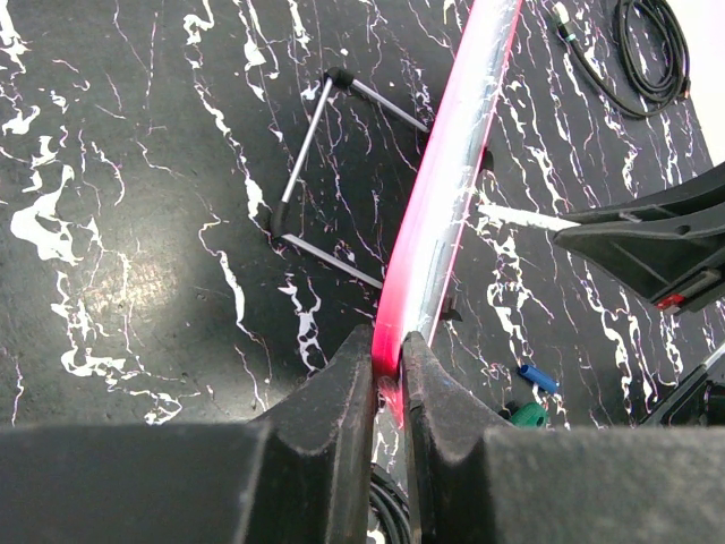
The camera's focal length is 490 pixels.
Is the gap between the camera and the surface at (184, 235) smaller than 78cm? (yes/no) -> Yes
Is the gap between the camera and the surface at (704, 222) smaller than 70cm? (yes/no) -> Yes
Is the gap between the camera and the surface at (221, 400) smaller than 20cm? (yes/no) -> No
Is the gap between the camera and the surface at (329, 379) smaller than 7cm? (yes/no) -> No
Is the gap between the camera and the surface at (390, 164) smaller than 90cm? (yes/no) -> Yes
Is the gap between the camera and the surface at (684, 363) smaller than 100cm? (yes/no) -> Yes
